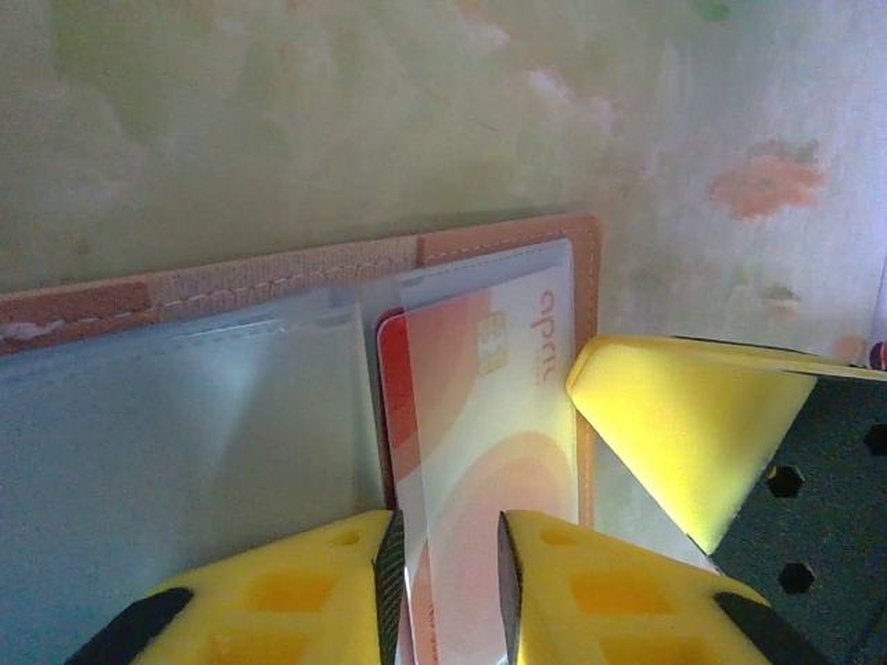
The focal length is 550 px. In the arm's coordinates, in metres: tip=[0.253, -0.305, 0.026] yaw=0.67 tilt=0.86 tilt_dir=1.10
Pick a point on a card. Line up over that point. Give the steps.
Card: at (484, 402)
Spot straight below the gripper: (422, 489)
Gap right in the image ~ 0.017 m
Gap up in the image ~ 0.013 m
Image right, in the arm's axes = (cos(yaw), sin(yaw)) = (cos(0.67), sin(0.67)) = (0.784, 0.621)
Image up, in the arm's axes = (-sin(yaw), cos(yaw)) = (-0.621, 0.784)
Move = gap right * image right + gap up * image up = 0.017 * (0.784, 0.621) + 0.013 * (-0.621, 0.784) = (0.005, 0.021) m
New position = tip + move = (0.253, -0.305) + (0.005, 0.021) = (0.258, -0.284) m
Distance to move = sqrt(0.005**2 + 0.021**2) = 0.022 m
Lined up to begin with (within 0.02 m)? 0.022 >= 0.02, so no
